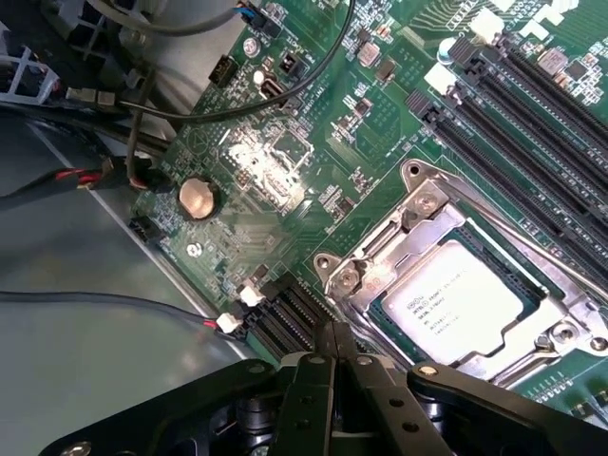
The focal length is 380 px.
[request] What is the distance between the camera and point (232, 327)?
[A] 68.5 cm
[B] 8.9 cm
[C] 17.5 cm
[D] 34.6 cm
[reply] C
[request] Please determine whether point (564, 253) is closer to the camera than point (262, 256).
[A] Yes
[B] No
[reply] A
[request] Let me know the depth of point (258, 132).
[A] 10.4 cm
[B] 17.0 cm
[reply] B
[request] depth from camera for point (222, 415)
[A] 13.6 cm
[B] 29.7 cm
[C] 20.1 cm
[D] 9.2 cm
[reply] D
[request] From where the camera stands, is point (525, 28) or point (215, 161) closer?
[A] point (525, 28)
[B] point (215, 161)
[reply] A
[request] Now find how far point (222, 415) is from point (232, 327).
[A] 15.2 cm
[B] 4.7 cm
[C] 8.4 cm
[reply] C
